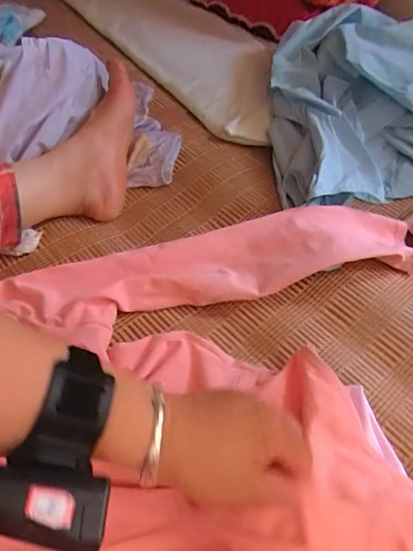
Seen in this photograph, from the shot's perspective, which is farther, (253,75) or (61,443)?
(253,75)

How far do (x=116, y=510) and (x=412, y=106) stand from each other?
0.566 m

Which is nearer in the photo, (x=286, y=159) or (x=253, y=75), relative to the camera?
(x=286, y=159)

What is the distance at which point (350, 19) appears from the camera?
1.999ft

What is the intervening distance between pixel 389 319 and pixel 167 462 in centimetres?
30.1

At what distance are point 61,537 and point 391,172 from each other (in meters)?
0.581

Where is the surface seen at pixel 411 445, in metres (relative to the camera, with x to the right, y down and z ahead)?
(0.174, 0.145, 0.409)

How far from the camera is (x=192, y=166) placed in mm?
584

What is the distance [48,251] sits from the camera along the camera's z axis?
49.7cm

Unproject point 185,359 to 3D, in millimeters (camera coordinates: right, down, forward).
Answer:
(-20, 76, 417)

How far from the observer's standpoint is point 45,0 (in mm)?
758

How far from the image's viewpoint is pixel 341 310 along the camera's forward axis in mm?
480

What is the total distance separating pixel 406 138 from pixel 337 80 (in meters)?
0.123

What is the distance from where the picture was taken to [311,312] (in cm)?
47.6

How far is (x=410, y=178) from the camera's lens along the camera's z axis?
0.616 m

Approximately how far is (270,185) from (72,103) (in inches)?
10.25

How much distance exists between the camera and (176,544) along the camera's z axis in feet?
1.093

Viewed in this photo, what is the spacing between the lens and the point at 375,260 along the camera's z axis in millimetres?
511

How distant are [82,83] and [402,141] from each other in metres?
0.429

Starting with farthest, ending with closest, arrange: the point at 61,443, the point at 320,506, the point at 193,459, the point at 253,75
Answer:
the point at 253,75 → the point at 320,506 → the point at 193,459 → the point at 61,443

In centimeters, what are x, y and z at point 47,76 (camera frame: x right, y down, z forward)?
(-18.3, -23.0, 49.7)

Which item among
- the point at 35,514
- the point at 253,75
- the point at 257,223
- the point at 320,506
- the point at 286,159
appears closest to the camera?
the point at 35,514

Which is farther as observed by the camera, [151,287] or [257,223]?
[257,223]
